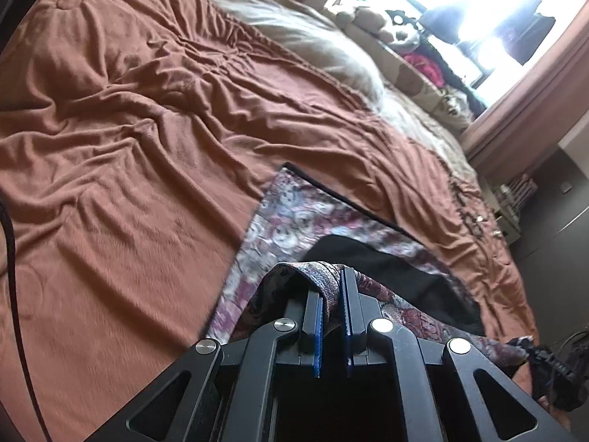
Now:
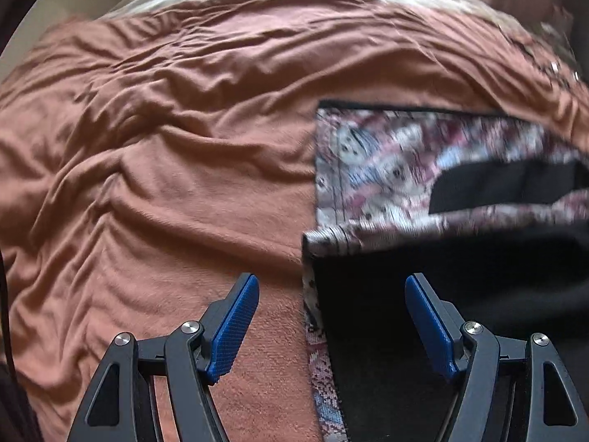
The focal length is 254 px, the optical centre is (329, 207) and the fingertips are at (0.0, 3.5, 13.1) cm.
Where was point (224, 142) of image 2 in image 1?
[226, 151]
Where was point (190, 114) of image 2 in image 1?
[215, 121]
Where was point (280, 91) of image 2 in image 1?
[270, 143]
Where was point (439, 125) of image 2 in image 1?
[346, 211]
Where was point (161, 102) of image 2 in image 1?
[203, 100]
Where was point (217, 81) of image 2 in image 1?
[240, 112]
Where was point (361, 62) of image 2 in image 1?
[324, 153]
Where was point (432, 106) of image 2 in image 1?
[349, 200]
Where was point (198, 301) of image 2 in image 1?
[173, 219]
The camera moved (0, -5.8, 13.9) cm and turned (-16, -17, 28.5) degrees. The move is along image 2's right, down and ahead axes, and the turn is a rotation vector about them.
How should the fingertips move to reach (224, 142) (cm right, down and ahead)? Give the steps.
In image 1: (226, 151)
Lens distortion: too large to triangulate
Depth by eye ≈ 19.9 cm
Right of the camera ≈ -9.0 cm
Down from the camera ≈ -5.5 cm
From the fingertips = (right, down, depth) − fingertips = (-9.0, -5.5, 19.9) − (0.0, 3.5, 13.1) = (-9.0, -9.0, 6.8) cm
If I closed now, would that point be between the fingertips? no
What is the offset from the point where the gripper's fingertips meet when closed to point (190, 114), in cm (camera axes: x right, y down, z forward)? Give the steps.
In image 1: (215, 121)
Lens distortion: large, but it mostly cancels out here
Corrected for the turn = (215, 121) rotated by (16, 17, -28.5) degrees = (244, 100)
Disparity in x = 244 − 190 = 54 px
Pixels from centre = 244 − 329 = -85 px
Depth = (focal length × move right − pixels from centre × move ahead) ÷ disparity = (254 × 0 − (-85) × 13.9) ÷ 54 = (0 − (-1181.5)) ÷ 54 = 1181.5 ÷ 54 = 21.9 cm
Right of the camera ≈ -14.3 cm
Down from the camera ≈ -9.5 cm
From the fingertips = (right, down, depth) − fingertips = (-14.3, -9.5, 21.9) − (0.0, 3.5, 13.1) = (-14.3, -13.0, 8.8) cm
If I closed now, would that point be between the fingertips? no
